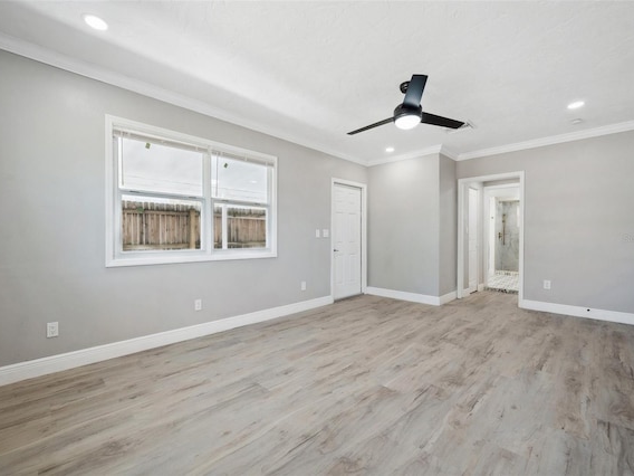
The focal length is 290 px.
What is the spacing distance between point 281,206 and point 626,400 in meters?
3.80

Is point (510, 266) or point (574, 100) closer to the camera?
point (574, 100)

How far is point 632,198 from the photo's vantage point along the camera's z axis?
401 cm

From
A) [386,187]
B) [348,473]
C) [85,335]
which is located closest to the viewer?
[348,473]

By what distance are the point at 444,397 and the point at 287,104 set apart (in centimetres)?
324

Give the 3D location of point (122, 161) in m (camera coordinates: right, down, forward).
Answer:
(-1.95, -0.76, 2.79)

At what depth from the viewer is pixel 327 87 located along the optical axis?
296cm

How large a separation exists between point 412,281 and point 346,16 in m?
4.25

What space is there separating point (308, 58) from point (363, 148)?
261 cm

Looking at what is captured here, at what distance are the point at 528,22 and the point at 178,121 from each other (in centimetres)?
321

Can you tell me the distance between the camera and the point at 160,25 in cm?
207

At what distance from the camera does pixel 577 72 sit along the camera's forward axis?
2709 millimetres

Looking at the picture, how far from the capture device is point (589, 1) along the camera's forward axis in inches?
75.7

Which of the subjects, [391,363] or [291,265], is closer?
[391,363]

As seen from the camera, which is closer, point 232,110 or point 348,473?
point 348,473

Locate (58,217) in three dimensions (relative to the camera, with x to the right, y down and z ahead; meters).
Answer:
(-2.24, -0.18, 2.40)

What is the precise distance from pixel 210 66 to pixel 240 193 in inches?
60.2

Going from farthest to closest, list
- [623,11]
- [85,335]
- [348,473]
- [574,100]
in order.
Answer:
1. [574,100]
2. [85,335]
3. [623,11]
4. [348,473]

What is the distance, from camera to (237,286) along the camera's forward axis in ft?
12.0

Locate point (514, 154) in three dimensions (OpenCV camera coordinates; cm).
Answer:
(324, -137, 488)

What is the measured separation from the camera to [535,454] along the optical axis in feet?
5.34

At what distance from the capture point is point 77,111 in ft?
8.18

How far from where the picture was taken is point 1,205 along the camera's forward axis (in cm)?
216
